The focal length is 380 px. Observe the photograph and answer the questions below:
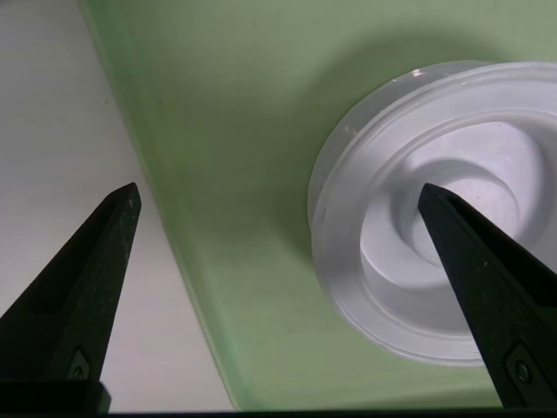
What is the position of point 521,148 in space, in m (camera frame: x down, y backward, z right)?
(-0.020, -0.128, 0.079)

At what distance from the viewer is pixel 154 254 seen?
16.7 centimetres

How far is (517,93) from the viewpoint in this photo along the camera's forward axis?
0.106 meters

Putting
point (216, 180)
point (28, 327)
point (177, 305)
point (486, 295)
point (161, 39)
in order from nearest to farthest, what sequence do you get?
point (28, 327) → point (486, 295) → point (161, 39) → point (216, 180) → point (177, 305)

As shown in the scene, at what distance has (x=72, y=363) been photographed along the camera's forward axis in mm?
70

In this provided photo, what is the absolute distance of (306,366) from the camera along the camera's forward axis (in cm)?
18.9

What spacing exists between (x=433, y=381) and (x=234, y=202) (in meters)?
0.136

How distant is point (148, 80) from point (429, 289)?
13.3 cm

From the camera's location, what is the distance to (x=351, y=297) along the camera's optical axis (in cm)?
13.2

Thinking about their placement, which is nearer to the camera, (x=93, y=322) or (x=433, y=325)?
(x=93, y=322)

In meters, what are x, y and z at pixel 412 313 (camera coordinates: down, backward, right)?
(0.038, -0.140, 0.049)

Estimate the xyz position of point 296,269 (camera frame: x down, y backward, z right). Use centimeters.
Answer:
(2.7, -16.8, 0.8)

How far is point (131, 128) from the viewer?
0.477 feet

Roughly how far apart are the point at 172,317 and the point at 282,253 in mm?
66

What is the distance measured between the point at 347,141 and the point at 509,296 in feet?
0.239

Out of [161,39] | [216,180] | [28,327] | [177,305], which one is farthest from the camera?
[177,305]

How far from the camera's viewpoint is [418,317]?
14.0cm

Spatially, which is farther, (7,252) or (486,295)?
(7,252)

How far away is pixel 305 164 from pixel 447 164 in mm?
50

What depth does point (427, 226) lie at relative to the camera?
0.417ft

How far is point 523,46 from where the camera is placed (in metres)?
0.135

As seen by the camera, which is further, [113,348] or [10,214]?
[113,348]

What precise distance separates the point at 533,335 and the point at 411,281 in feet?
0.229
